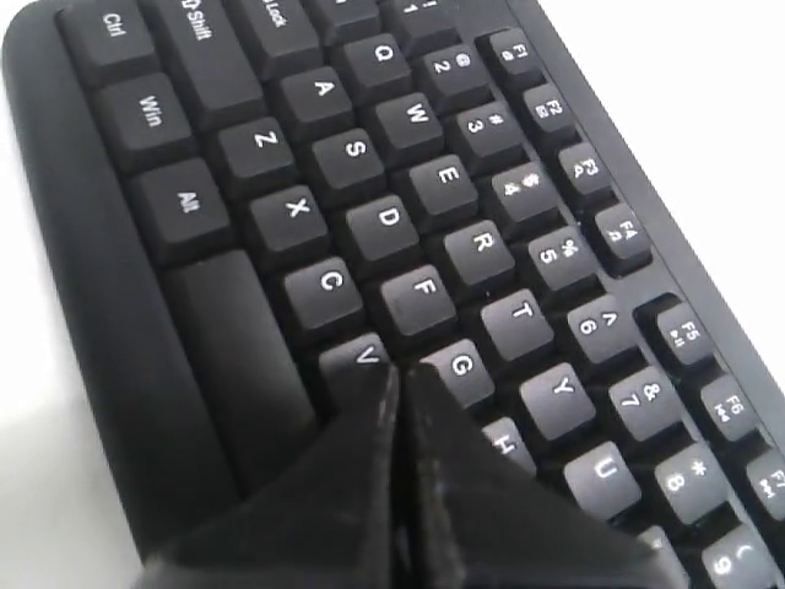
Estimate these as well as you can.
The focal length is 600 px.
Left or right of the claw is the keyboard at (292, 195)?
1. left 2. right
1. left
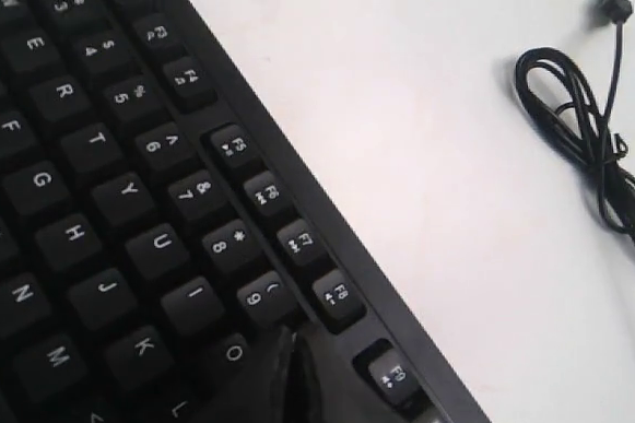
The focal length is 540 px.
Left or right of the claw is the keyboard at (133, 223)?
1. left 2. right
1. left
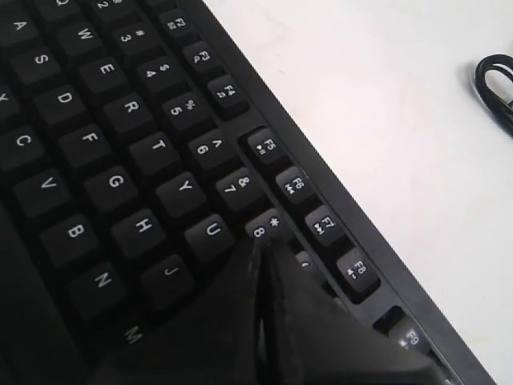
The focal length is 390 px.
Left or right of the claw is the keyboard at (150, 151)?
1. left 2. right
1. left
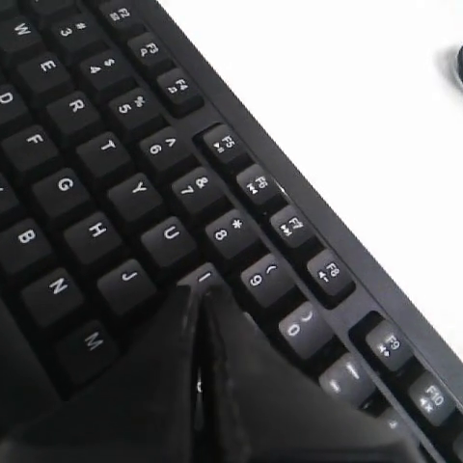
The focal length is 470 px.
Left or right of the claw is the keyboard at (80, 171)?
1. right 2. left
2. left
